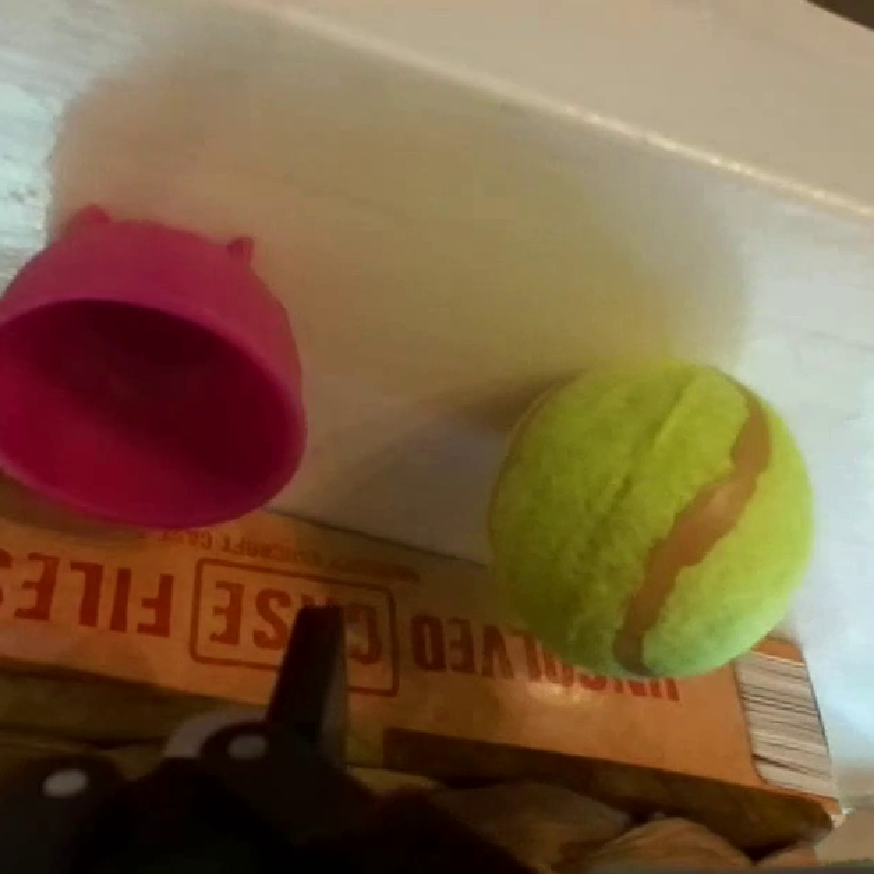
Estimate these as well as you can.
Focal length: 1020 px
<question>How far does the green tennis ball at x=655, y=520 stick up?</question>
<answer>6.0 centimetres</answer>
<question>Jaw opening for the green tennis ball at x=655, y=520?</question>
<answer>5.9 centimetres</answer>
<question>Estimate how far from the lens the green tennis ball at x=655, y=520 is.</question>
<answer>17.7 centimetres</answer>
